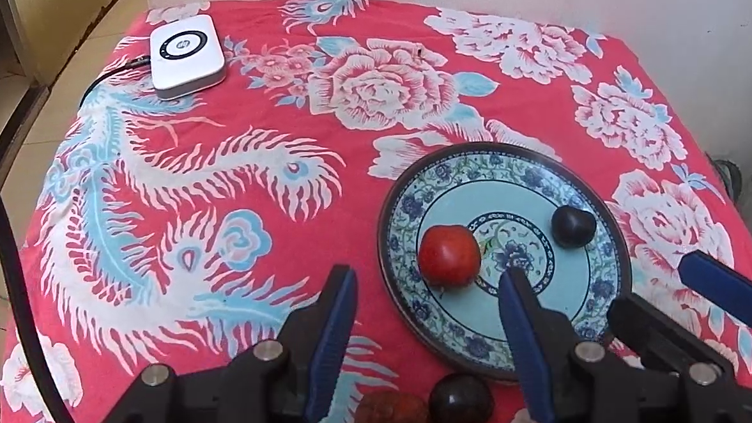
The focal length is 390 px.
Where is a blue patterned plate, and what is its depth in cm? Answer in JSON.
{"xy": [503, 192], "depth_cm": 23.9}
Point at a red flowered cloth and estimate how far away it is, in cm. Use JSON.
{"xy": [184, 222], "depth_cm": 18.9}
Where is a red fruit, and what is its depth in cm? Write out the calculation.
Position in the image: (450, 253)
Endpoints: (418, 255), (480, 255)
Span in pixels = 480 − 418 = 62 px
Physical span ≈ 3.0 cm
Distance = focal length × physical span / span in pixels = 390 × 3.0 / 62 = 18.9 cm
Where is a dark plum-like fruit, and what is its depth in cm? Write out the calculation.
Position in the image: (574, 227)
Endpoints: (566, 248), (578, 208)
Span in pixels = √((578 − 566)² + (248 − 208)²) = 42 px
Physical span ≈ 2.4 cm
Distance = focal length × physical span / span in pixels = 390 × 2.4 / 42 = 22.3 cm
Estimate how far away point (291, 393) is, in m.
0.068
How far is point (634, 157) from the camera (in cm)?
29.6
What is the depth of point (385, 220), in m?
0.199
